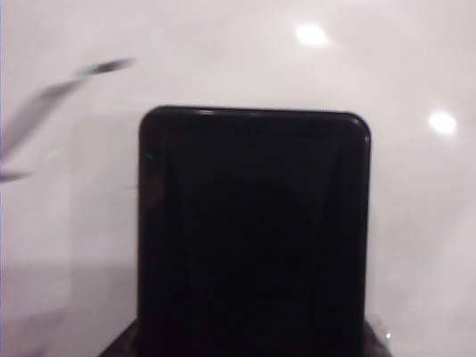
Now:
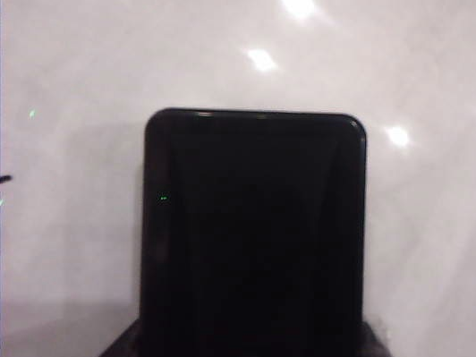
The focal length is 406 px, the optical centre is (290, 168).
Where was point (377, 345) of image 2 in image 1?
on the gripper
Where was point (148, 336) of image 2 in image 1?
on the gripper
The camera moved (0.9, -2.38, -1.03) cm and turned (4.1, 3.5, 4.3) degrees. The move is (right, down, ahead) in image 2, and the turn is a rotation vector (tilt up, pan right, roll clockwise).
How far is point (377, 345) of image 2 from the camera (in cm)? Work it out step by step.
Same point in image 1: it moves with the camera, so can't triangulate
Depth by eye ≈ 8.9 cm
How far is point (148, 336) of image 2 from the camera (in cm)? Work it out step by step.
Same point in image 1: it moves with the camera, so can't triangulate
Depth by eye ≈ 9.3 cm
